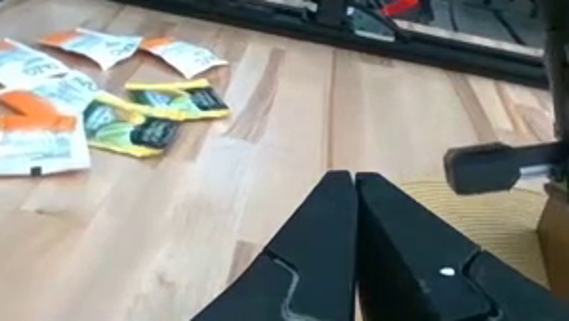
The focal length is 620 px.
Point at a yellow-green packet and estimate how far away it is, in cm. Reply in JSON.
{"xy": [180, 102], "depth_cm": 53.1}
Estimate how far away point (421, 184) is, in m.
0.489
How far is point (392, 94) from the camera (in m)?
0.656
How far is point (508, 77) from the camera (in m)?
0.776
